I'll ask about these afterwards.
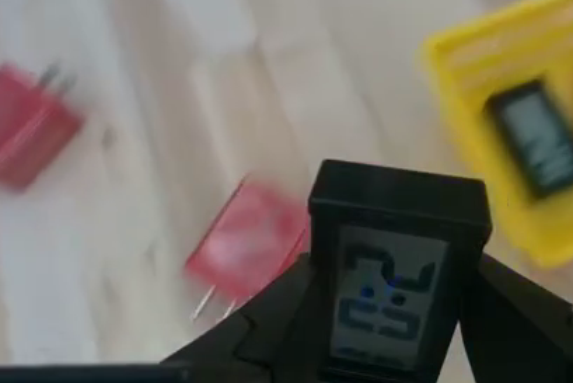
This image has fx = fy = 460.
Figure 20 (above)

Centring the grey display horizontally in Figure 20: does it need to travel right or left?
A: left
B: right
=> A: left
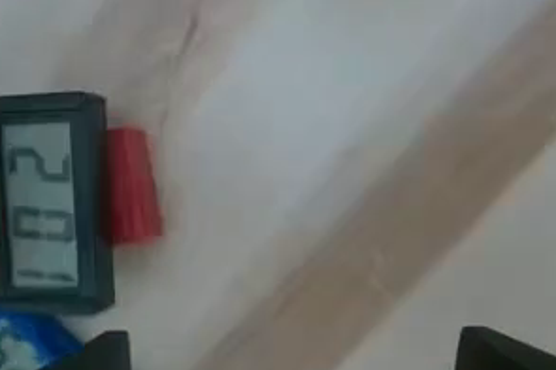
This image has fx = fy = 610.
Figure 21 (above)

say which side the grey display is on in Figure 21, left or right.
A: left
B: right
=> A: left
